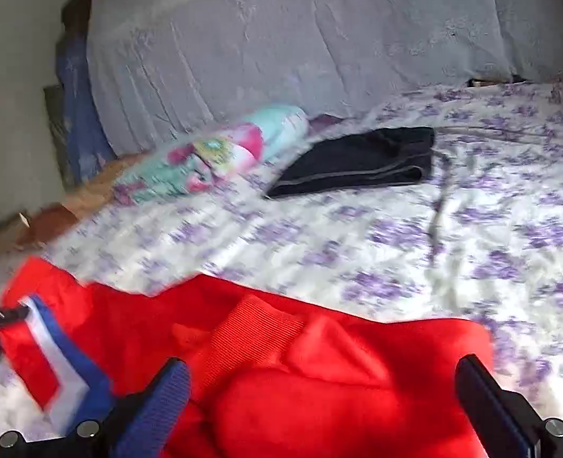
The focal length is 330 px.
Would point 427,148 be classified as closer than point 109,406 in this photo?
No

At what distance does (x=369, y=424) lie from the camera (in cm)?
12.3

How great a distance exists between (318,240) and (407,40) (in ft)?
2.191

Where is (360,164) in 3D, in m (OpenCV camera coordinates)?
(0.122, -0.103, 0.504)

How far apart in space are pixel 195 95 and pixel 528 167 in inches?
40.32

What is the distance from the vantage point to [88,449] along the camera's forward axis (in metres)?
0.054

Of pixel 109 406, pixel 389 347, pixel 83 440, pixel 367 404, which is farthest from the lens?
pixel 109 406

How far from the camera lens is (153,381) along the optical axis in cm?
9.0

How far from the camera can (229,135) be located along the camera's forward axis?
28.12 inches

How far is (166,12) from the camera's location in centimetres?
94.1

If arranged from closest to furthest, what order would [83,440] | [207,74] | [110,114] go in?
1. [83,440]
2. [207,74]
3. [110,114]

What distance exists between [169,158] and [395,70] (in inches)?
23.57

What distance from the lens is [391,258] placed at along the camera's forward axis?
27.7cm

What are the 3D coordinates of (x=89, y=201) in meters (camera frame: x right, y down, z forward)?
(-0.579, -0.097, 0.866)

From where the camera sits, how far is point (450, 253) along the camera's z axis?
0.259m

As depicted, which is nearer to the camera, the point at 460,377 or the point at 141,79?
the point at 460,377

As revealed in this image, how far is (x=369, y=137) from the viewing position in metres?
0.575

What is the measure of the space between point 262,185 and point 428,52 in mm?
531

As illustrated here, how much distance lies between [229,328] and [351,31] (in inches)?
33.98

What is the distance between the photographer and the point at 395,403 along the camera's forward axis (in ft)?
0.430

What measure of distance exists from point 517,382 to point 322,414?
106mm

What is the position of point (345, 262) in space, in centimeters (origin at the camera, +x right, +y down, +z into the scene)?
(5.6, 2.9, 28.6)

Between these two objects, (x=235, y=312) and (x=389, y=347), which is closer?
(x=389, y=347)
